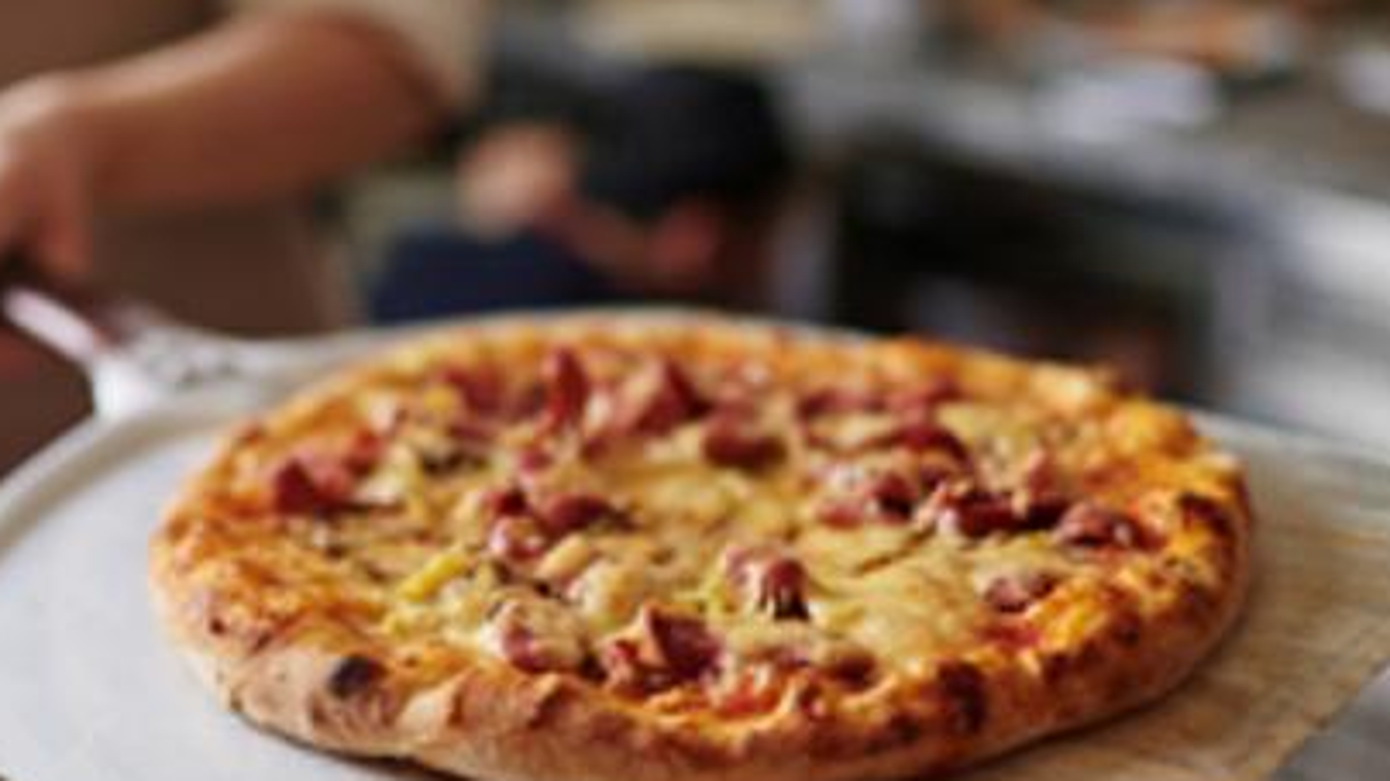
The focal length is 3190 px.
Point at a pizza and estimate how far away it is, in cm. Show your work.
Location: (700, 555)
Edge pixels: (153, 565), (1247, 535)
Apparent size = sqrt((1247 - 153)**2 + (565 - 535)**2) = 1094 px
Physical size ~ 31.0 cm
Distance from the camera = focal length * physical size / apparent size = 3190 * 31.0 / 1094 = 90.4 cm
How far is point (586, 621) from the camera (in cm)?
87.7
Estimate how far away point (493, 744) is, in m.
0.824
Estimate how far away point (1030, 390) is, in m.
1.009
